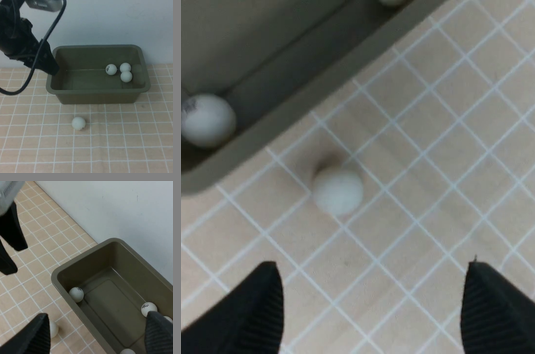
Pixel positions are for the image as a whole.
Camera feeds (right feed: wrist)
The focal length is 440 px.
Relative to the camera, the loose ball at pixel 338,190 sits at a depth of 32.3 cm.
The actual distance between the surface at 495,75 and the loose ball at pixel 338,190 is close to 19.2 cm.
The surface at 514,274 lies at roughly 38.2 cm from the camera.
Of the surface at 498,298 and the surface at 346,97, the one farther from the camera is the surface at 346,97.
